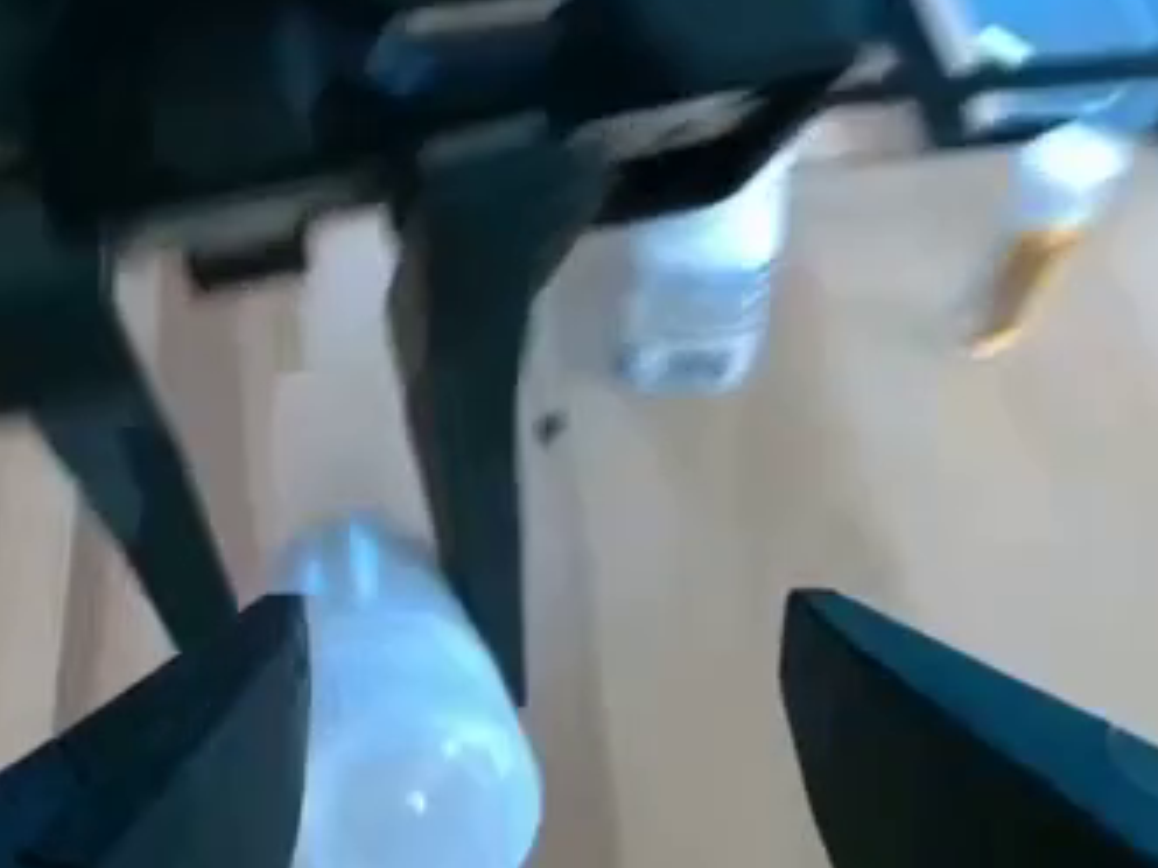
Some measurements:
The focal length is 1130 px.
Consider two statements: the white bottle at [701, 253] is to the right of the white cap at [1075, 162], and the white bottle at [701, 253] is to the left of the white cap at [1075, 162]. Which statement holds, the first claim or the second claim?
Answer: the second claim
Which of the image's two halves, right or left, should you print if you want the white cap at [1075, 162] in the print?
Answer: right
